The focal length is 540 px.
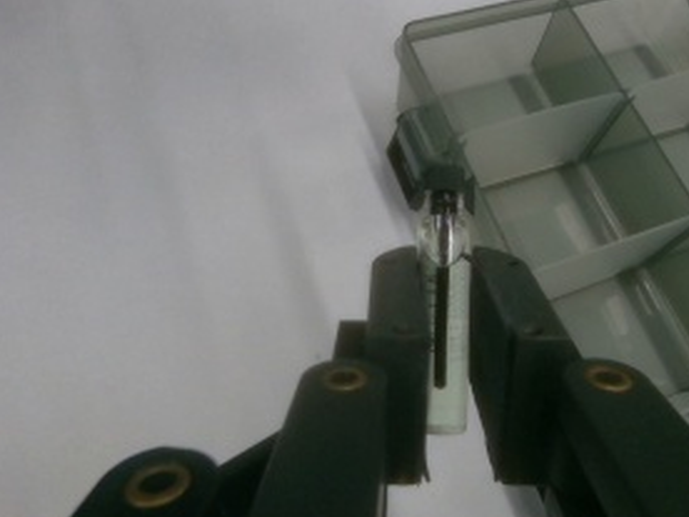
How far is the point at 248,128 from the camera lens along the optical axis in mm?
219

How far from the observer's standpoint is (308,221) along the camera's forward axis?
0.202m

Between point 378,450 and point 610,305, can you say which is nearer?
point 378,450

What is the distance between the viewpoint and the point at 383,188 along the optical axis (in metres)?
0.208

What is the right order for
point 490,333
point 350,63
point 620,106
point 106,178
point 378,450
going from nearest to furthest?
point 378,450, point 490,333, point 620,106, point 106,178, point 350,63

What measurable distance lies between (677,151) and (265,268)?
0.574 feet

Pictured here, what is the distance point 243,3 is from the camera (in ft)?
0.803

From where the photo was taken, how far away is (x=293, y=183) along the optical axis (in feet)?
0.685

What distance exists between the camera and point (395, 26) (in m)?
0.242

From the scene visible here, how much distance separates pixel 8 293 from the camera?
0.191 meters

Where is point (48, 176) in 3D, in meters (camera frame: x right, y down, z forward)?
(-0.108, -0.031, 0.210)

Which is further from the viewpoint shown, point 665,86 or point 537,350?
point 665,86

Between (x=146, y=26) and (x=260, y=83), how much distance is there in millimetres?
58

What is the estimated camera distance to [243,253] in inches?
7.77

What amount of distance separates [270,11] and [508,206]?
0.136 m

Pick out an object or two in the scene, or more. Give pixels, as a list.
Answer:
- small clear vial (445, 318)

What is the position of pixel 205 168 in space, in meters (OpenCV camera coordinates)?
(-0.052, -0.034, 0.211)

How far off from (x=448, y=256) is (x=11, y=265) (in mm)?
170
